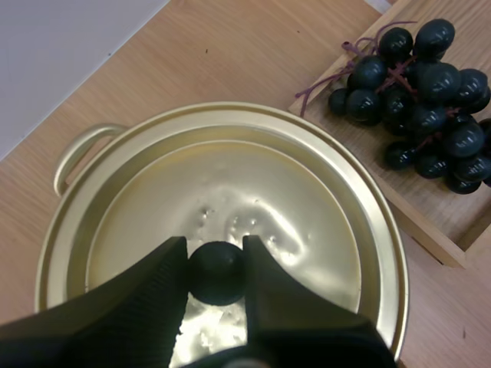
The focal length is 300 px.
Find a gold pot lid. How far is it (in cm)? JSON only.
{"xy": [205, 172], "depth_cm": 16.0}
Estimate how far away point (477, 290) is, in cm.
21.5
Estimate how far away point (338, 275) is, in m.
0.151
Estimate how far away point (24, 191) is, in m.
0.241
